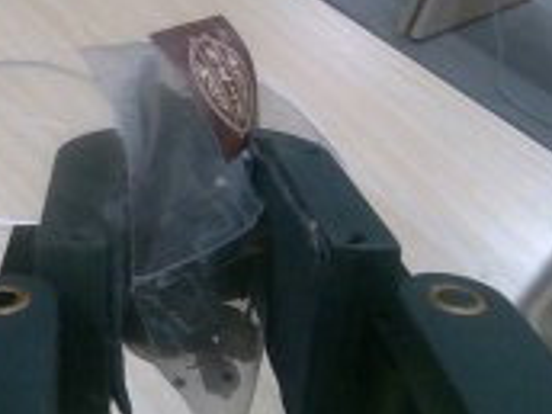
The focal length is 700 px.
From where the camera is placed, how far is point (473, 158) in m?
0.40

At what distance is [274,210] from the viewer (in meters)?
0.09

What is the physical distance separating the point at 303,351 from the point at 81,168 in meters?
0.04

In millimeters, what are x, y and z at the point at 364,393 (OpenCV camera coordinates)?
(9, 21, 85)

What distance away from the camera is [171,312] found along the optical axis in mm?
91

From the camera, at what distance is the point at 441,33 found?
5.897ft

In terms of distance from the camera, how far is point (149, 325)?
9.0cm

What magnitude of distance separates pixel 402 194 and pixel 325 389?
0.932 ft

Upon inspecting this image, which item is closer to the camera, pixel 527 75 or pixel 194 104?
pixel 194 104

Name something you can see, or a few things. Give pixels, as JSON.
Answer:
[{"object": "clear tea sachet", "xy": [181, 178]}]

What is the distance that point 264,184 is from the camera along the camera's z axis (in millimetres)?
95

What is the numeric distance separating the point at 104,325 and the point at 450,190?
31.5cm

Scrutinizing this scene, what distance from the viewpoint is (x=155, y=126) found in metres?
0.09

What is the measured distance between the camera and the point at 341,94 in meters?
0.41

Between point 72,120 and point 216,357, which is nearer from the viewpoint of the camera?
point 216,357

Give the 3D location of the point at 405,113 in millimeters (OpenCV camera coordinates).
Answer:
(70, -53, 410)

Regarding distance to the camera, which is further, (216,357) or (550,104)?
(550,104)

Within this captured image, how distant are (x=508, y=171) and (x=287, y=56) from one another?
0.13 meters
